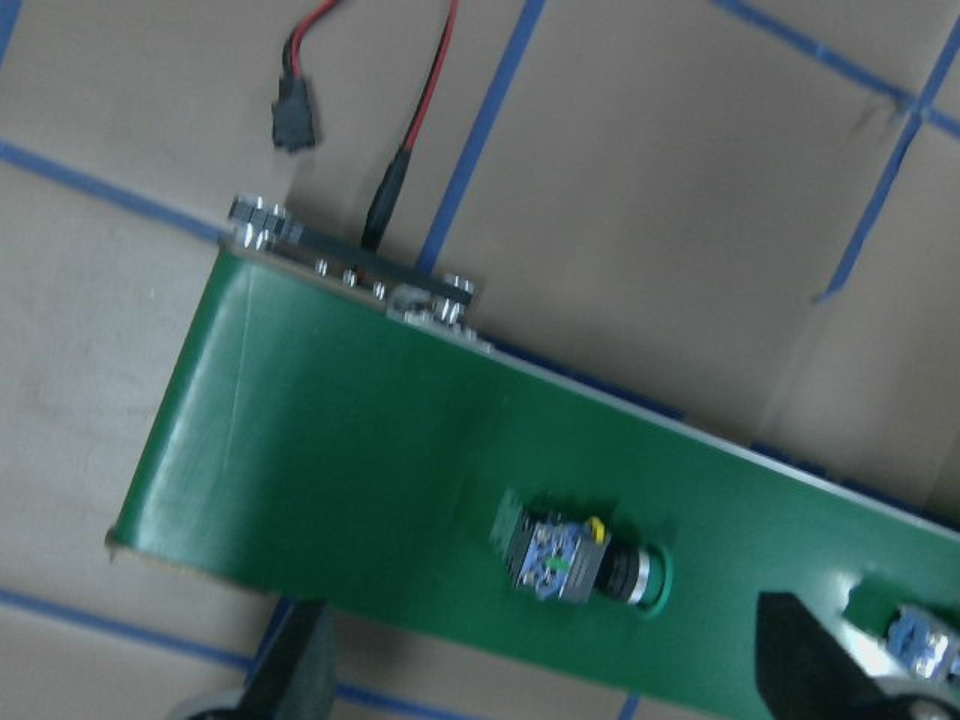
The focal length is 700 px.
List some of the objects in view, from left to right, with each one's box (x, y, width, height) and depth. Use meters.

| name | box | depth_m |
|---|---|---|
| green conveyor belt | [111, 252, 849, 466] | 0.330 |
| black cable connector | [272, 74, 43, 79] | 0.360 |
| black cable connector | [360, 147, 51, 105] | 0.379 |

